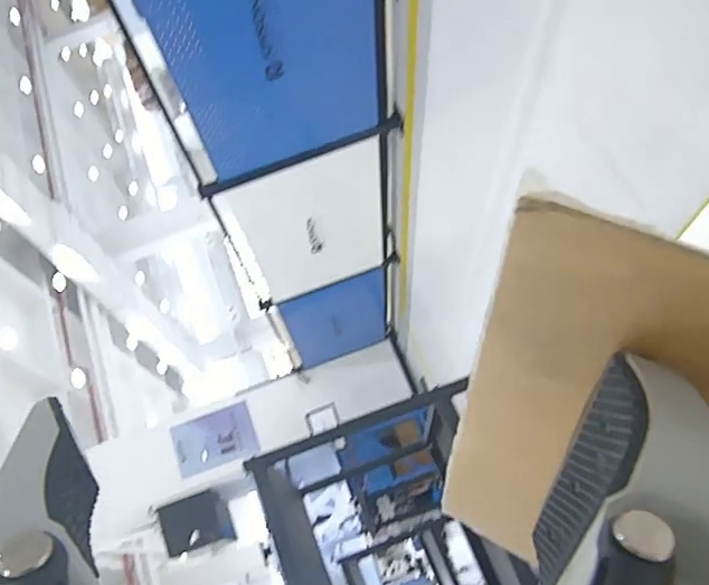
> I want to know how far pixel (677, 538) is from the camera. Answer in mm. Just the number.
73
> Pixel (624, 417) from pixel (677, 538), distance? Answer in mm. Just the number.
20
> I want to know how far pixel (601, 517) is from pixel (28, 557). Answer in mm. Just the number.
82
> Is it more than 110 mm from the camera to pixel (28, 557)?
no
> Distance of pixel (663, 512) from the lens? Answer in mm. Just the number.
74
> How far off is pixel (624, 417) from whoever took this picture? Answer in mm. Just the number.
87
